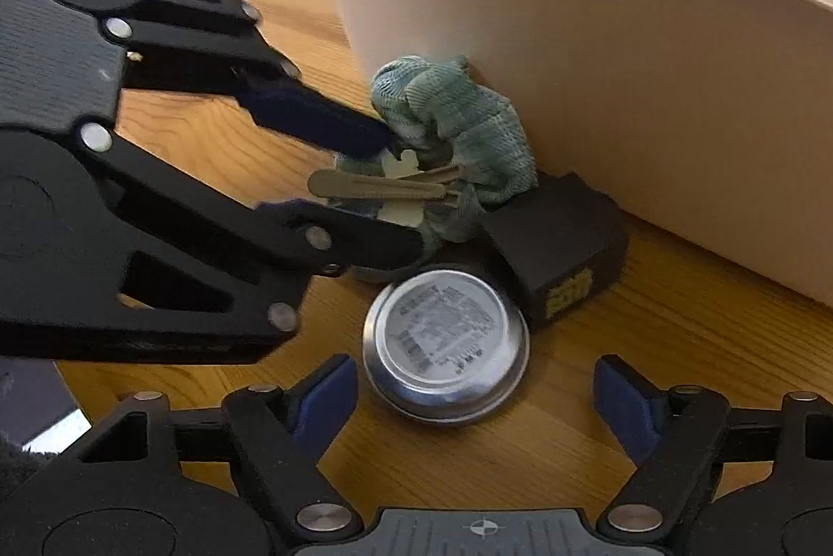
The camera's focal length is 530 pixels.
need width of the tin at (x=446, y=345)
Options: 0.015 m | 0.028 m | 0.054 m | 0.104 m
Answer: 0.054 m
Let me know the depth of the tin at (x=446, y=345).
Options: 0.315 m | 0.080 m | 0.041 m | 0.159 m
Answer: 0.159 m
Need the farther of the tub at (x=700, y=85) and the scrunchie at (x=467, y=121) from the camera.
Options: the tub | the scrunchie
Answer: the scrunchie
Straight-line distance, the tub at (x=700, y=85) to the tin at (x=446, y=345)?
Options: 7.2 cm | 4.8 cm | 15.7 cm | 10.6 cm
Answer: 10.6 cm
